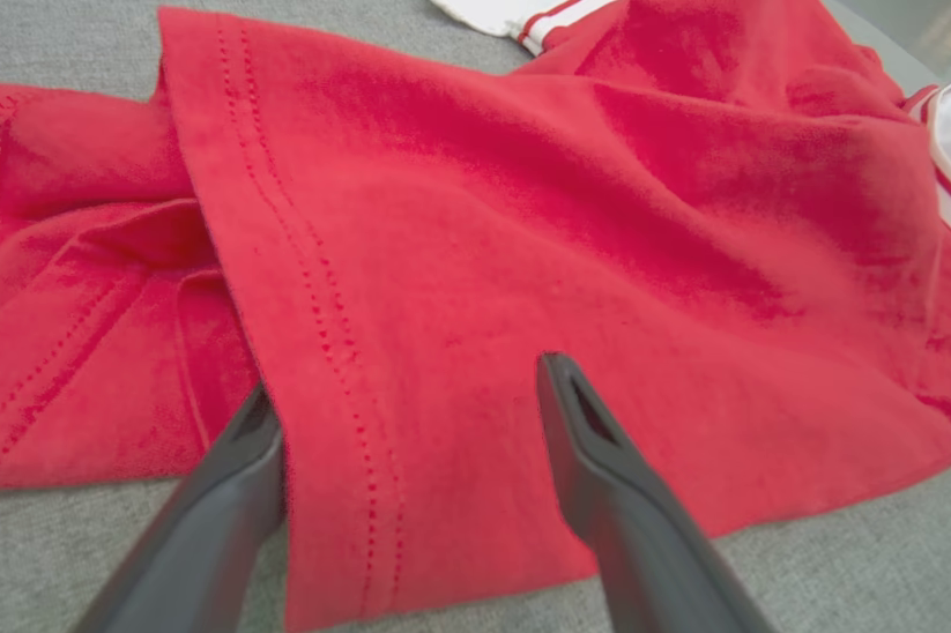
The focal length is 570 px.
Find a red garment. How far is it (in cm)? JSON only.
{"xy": [646, 206], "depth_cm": 14.2}
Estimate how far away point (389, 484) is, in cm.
9.8
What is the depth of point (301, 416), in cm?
9.2
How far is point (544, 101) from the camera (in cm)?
14.2
